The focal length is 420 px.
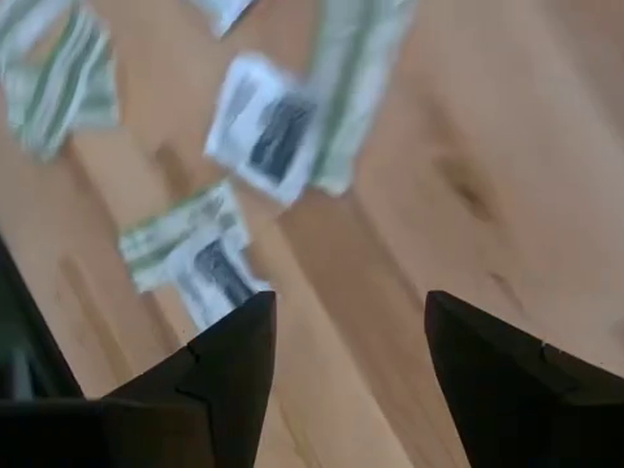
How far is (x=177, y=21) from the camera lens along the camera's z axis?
0.20m

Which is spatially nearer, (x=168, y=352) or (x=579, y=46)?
(x=579, y=46)

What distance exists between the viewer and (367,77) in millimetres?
167

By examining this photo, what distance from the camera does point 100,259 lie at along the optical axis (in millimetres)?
241

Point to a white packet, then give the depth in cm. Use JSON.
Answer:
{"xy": [264, 130], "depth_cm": 18.7}

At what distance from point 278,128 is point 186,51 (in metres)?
0.06

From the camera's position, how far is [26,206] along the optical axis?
0.848 feet

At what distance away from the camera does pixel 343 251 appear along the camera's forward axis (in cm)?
18.5

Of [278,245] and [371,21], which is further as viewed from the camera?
[278,245]

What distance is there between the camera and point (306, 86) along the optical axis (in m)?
0.18

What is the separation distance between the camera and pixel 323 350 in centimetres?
19.6

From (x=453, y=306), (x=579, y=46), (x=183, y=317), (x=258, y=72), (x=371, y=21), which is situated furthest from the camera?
(x=183, y=317)

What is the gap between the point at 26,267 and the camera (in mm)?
267

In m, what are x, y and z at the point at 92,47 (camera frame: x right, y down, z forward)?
(-0.114, -0.097, 0.219)

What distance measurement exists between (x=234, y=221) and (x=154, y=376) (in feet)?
0.46

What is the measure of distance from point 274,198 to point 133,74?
10.0 centimetres

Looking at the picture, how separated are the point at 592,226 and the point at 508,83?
59 mm

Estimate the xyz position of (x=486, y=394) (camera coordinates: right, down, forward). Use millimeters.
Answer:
(31, 29, 75)
